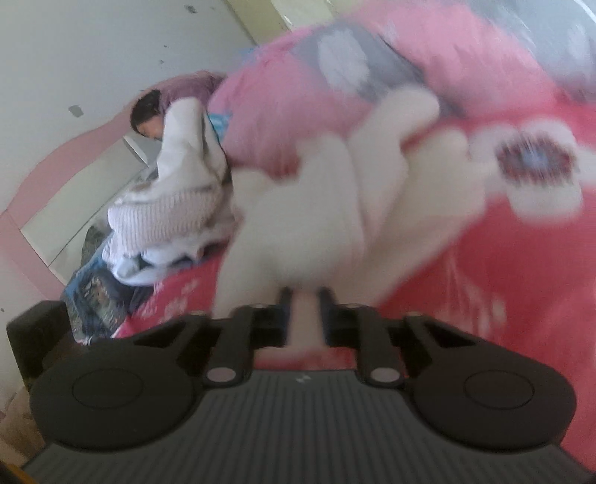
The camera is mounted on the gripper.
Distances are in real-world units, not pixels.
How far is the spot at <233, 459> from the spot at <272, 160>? About 0.544 m
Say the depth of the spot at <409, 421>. About 0.041 m
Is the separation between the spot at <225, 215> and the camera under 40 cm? Nope
